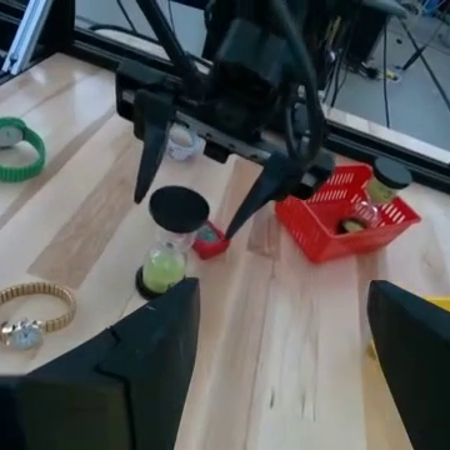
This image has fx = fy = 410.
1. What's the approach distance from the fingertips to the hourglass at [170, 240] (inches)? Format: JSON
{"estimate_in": 8.3}
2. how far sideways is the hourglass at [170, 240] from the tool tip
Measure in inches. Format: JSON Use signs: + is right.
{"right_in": -2.9}
